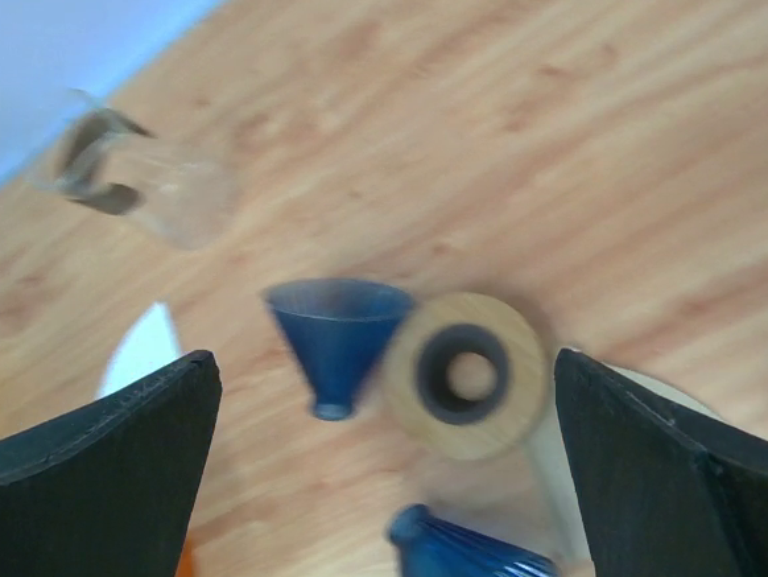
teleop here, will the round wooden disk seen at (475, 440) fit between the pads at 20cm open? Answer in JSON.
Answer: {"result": true}
